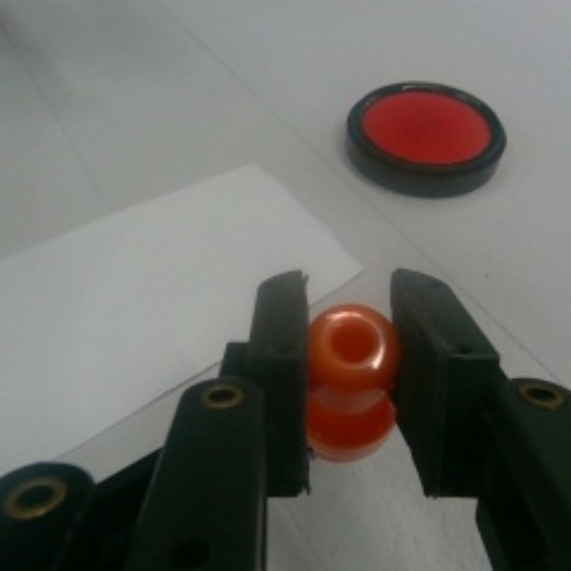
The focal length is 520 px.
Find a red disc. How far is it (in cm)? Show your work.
Location: (424, 124)
Endpoints: (362, 119), (488, 135)
Apparent span = √((488 - 362)² + (135 - 119)²) = 127 px
True span ≈ 5.5 cm
Depth = focal length · true span / apparent span = 520 · 5.5 / 127 = 22.5 cm
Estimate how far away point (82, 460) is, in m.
0.147
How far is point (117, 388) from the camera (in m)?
0.161
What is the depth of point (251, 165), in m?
0.229
